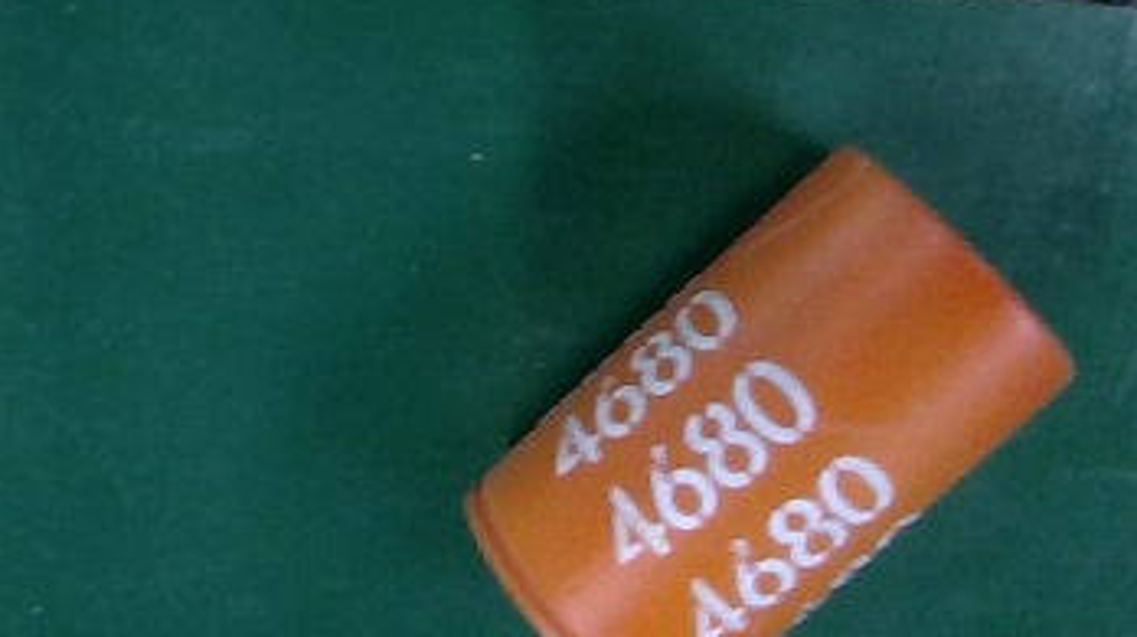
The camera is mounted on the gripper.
The estimate for the length of the orange cylinder is 3.2 in.
The physical width of the orange cylinder comes out to 1.8 in.
